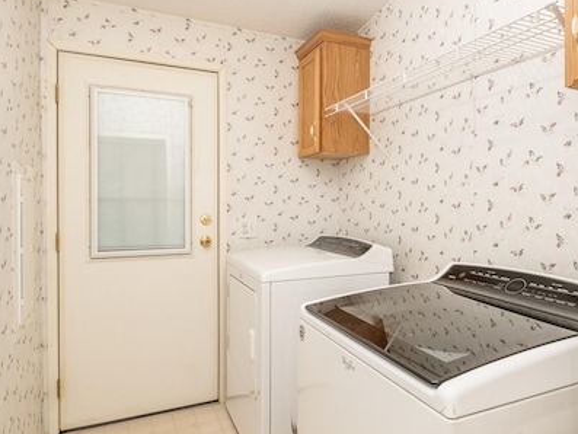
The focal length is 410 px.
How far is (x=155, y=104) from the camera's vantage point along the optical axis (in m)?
2.66

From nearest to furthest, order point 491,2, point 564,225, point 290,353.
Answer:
point 564,225
point 491,2
point 290,353

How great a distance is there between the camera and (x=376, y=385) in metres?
0.97

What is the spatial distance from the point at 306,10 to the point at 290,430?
233 cm

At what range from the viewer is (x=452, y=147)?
1.81 m

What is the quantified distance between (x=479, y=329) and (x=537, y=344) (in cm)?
17

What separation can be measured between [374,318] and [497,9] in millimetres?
1310

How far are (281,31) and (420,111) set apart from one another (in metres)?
1.24

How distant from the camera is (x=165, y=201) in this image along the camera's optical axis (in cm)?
268

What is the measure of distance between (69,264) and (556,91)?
102 inches

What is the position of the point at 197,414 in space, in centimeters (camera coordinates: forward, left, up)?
(264, 56, -125)

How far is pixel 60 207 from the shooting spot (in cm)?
250

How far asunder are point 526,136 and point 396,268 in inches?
41.1

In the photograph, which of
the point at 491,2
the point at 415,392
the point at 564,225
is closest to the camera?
the point at 415,392

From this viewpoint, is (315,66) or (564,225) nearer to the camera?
(564,225)

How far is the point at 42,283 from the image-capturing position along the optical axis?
2.46 m

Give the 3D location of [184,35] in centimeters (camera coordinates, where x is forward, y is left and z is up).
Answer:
(267, 64, 113)

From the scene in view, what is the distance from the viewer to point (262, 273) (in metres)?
1.91

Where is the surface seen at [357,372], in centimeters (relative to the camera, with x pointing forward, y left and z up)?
(105, -18, -41)

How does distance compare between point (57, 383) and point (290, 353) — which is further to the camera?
point (57, 383)

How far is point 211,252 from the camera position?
2756 mm

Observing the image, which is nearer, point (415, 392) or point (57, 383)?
point (415, 392)

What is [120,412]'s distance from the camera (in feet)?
8.53
